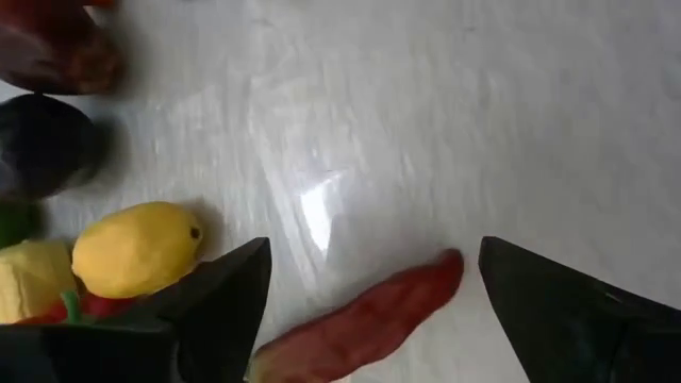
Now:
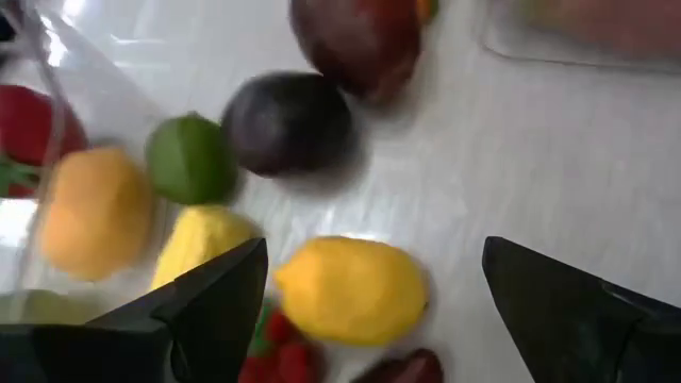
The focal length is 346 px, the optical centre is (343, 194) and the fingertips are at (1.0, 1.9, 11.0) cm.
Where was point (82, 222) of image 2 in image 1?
out of view
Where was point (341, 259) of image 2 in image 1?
[103, 233]
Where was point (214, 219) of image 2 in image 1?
[12, 254]
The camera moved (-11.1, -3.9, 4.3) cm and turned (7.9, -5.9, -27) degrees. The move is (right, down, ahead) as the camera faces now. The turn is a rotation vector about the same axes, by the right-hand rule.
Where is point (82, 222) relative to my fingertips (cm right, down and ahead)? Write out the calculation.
Match in image 1: out of view, so can't triangulate
Estimated depth ≈ 18.1 cm
Right of the camera ≈ -13.9 cm
Down from the camera ≈ 1.5 cm
From the fingertips = (right, down, depth) - fingertips = (-13.9, 1.5, 18.1) - (1.0, 1.9, 11.0) = (-14.9, -0.4, 7.1) cm
Would closing now pinch that exact spot? no
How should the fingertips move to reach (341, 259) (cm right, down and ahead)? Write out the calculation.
Match in image 1: (103, 233)
Lens distortion: small
Without the rotation = (103, 233) rotated by (-7.9, 5.9, 27) degrees = (148, 177)
Parallax in x = 148 - 341 = -193 px
Pixels from centre = 148 - 343 = -195 px
Depth = (focal length · move right - pixels from centre · move ahead) / parallax = (346 · (-11.1) - (-195) · 4.3) / (-193) = (-3840.6 - (-838.5)) / (-193) = -3002.1 / (-193) = 15.6 cm
Right of the camera = (x - centre x) · depth / focal length = (341 - 343) · 15.6 / 346 = -0.1 cm
Down from the camera = (y - centre y) · depth / focal length = (259 - 194) · 15.6 / 346 = 2.9 cm
From the fingertips = (right, down, depth) - fingertips = (-0.1, 2.9, 15.6) - (1.0, 1.9, 11.0) = (-1.1, 1.0, 4.6) cm
Would closing now pinch that exact spot? no
